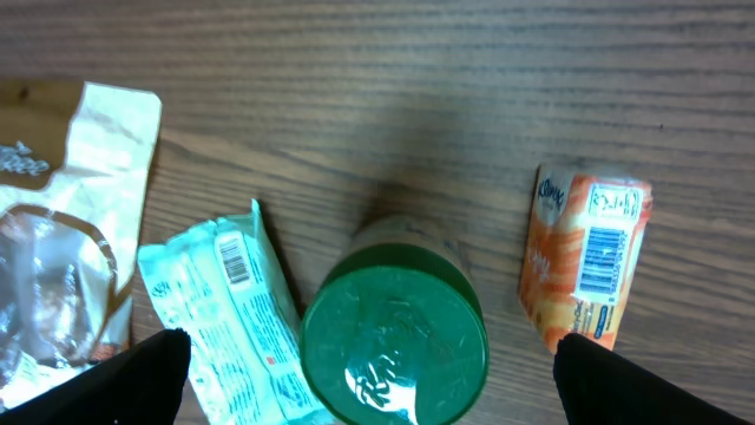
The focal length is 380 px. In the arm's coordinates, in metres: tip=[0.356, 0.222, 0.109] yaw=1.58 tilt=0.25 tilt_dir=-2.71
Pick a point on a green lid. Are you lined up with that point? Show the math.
Green lid: at (394, 340)
Going straight down, the gripper lands at: (383, 304)
Gap right in the picture ≈ 0.004 m
Gap up in the picture ≈ -0.012 m
Picture right, in the arm's axes = (cos(yaw), sin(yaw)) = (cos(1.58), sin(1.58)) = (-0.009, 1.000)
Picture up, in the arm's axes = (-sin(yaw), cos(yaw)) = (-1.000, -0.009)
Move = gap right × picture right + gap up × picture up = 0.004 × (-0.009, 1.000) + (-0.012) × (-1.000, -0.009) = (0.012, 0.004) m
Goal = tip + move = (0.356, 0.222) + (0.012, 0.004) = (0.368, 0.226) m
Distance to move = √(0.012² + 0.004²) = 0.013 m
Lined up (within 0.02 m)? 0.013 < 0.02, so yes
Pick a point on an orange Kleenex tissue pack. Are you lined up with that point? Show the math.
Orange Kleenex tissue pack: at (593, 202)
Going straight down, the gripper lands at: (383, 304)
Gap right in the picture ≈ 0.075 m
Gap up in the picture ≈ 0.028 m
Picture right, in the arm's axes = (cos(yaw), sin(yaw)) = (cos(1.58), sin(1.58)) = (-0.009, 1.000)
Picture up, in the arm's axes = (-sin(yaw), cos(yaw)) = (-1.000, -0.009)
Move = gap right × picture right + gap up × picture up = 0.075 × (-0.009, 1.000) + 0.028 × (-1.000, -0.009) = (-0.029, 0.075) m
Goal = tip + move = (0.356, 0.222) + (-0.029, 0.075) = (0.327, 0.297) m
Distance to move = √((-0.029)² + 0.075²) = 0.080 m
Lined up (within 0.02 m)? 0.080 ≥ 0.02, so no
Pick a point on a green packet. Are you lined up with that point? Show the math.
Green packet: at (210, 273)
Going straight down, the gripper lands at: (383, 304)
Gap right in the picture ≈ -0.101 m
Gap up in the picture ≈ -0.021 m, ignoring height (the point only appears above the landing spot because of the viewpoint)
Picture right, in the arm's axes = (cos(yaw), sin(yaw)) = (cos(1.58), sin(1.58)) = (-0.009, 1.000)
Picture up, in the arm's axes = (-sin(yaw), cos(yaw)) = (-1.000, -0.009)
Move = gap right × picture right + gap up × picture up = -0.101 × (-0.009, 1.000) + (-0.021) × (-1.000, -0.009) = (0.022, -0.101) m
Goal = tip + move = (0.356, 0.222) + (0.022, -0.101) = (0.378, 0.121) m
Distance to move = √(0.022² + (-0.101)²) = 0.103 m
Lined up (within 0.02 m)? 0.103 ≥ 0.02, so no
